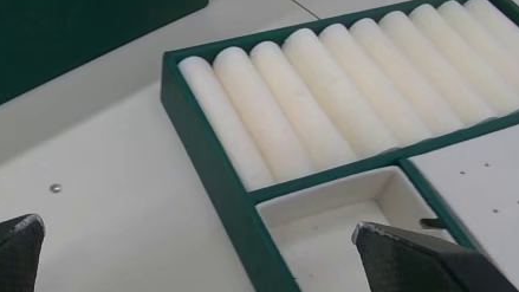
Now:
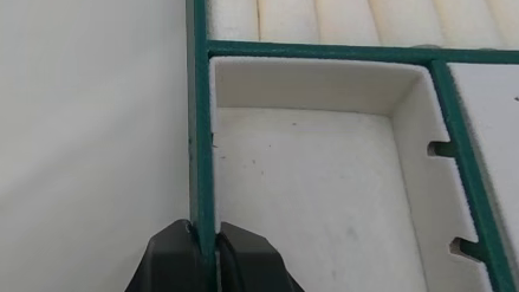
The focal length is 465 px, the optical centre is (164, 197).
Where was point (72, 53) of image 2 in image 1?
[185, 163]
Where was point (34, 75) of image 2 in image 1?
[156, 178]
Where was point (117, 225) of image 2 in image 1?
out of view
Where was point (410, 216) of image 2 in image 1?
out of view
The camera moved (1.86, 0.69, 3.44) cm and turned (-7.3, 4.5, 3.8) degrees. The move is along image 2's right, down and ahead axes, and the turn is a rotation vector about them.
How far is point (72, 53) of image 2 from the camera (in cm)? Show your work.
In image 1: (185, 163)
Lens distortion: small
Corrected for the turn = (185, 163) rotated by (7.3, -4.5, -3.8) degrees = (144, 102)
Parallax in x = 144 - 72 = 72 px
Pixels from centre = 144 - 164 = -20 px
Depth = (focal length × move right - pixels from centre × move ahead) / parallax = (465 × 1.86 - (-20) × 3.44) / 72 = (864.9 - (-68.8)) / 72 = 933.7 / 72 = 13.0 cm
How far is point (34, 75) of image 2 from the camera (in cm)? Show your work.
In image 1: (156, 178)
Lens distortion: small
Corrected for the turn = (156, 178) rotated by (7.3, -4.5, -3.8) degrees = (116, 120)
Parallax in x = 116 - 34 = 82 px
Pixels from centre = 116 - 164 = -48 px
Depth = (focal length × move right - pixels from centre × move ahead) / parallax = (465 × 1.86 - (-48) × 3.44) / 82 = (864.9 - (-165.12)) / 82 = 1030.02 / 82 = 12.6 cm
